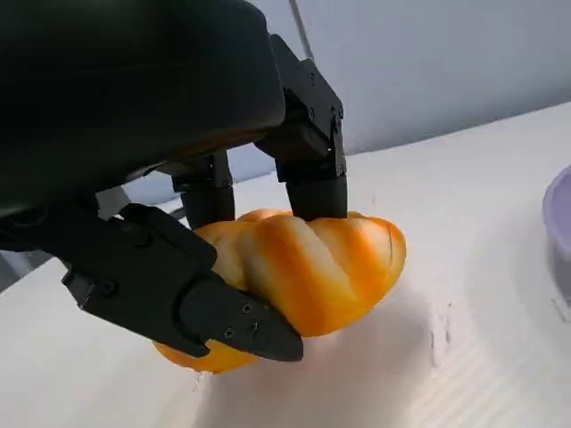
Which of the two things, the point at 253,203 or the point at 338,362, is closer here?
the point at 338,362

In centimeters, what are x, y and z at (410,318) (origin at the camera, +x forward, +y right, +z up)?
(16.3, 5.6, -4.8)

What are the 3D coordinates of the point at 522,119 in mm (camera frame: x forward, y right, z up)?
(358, 239, 100)

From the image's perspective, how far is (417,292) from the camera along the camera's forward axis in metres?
0.178

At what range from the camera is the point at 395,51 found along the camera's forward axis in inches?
14.57

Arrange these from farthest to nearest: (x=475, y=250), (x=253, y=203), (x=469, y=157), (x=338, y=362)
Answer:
(x=253, y=203), (x=469, y=157), (x=475, y=250), (x=338, y=362)

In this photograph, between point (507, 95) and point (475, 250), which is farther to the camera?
point (507, 95)

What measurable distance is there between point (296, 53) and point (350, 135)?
113 millimetres

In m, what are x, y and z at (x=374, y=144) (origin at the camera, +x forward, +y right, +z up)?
(0.425, 0.101, 0.087)

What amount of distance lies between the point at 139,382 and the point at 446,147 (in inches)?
13.20

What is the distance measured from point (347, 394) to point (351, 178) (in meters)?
0.260

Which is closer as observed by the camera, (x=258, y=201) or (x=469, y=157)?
(x=469, y=157)

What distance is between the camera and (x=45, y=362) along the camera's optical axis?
240 mm

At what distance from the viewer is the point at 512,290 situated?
0.514ft

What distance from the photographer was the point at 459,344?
0.142 metres

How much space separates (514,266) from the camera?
170mm

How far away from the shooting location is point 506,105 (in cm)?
37.1

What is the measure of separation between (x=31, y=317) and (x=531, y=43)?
0.545 metres

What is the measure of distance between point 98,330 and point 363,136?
1.104ft

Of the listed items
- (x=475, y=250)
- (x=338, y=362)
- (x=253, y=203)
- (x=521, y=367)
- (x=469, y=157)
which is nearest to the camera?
(x=521, y=367)

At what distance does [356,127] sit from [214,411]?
0.349 metres

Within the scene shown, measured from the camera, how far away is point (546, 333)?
0.433 feet

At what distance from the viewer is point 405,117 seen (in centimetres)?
40.1
